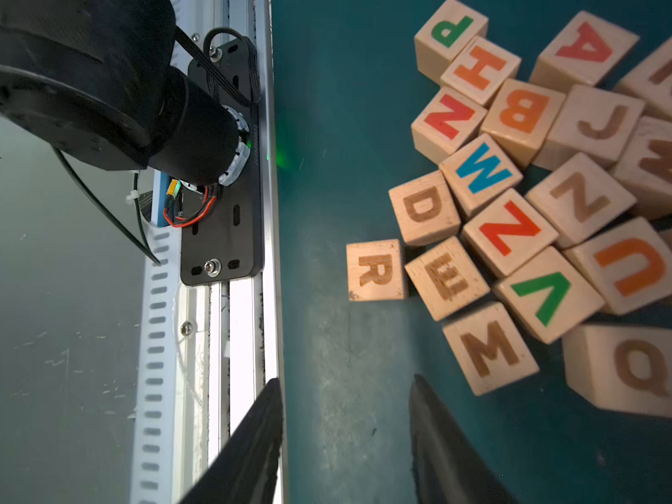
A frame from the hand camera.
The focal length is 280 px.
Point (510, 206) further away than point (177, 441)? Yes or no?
No.
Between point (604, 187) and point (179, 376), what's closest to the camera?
point (604, 187)
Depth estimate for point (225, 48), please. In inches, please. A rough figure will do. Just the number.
10
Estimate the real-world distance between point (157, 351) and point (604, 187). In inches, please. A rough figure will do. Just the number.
12
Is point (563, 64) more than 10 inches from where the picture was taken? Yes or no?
No.
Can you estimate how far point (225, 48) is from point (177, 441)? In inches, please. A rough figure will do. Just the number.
12
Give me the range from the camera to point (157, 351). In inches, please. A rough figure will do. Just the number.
9
